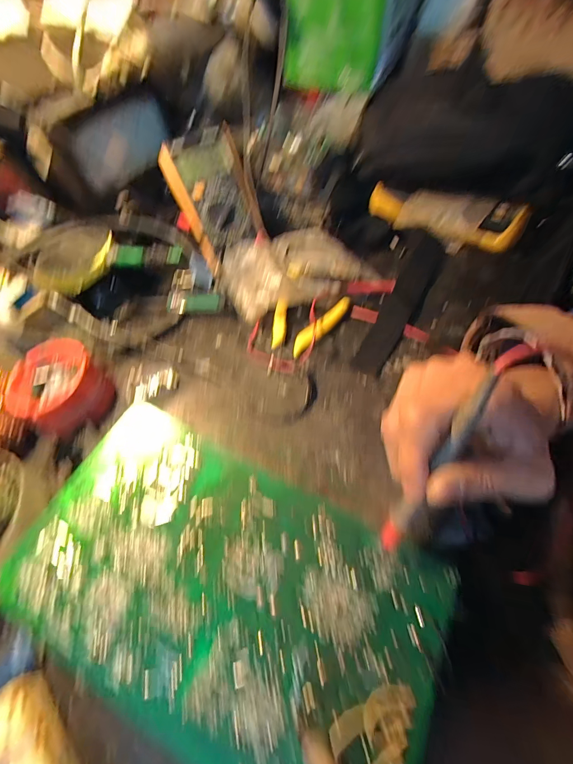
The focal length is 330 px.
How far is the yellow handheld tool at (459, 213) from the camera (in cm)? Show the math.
Edge pixels: (368, 205), (524, 231)
True size parallel to the image plane ≈ 20.0 cm
Apparent size = sqrt((524 - 368)^2 + (231 - 205)^2) = 158 px
Distance from the camera = focal length * true size / apparent size = 330 * 20.0 / 158 = 41.8 cm
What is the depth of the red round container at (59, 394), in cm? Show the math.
Edge pixels: (5, 388), (116, 389)
True size parallel to the image plane ≈ 11.5 cm
Apparent size = sqrt((116 - 5)^2 + (389 - 388)^2) = 111 px
Distance from the camera = focal length * true size / apparent size = 330 * 11.5 / 111 = 34.2 cm
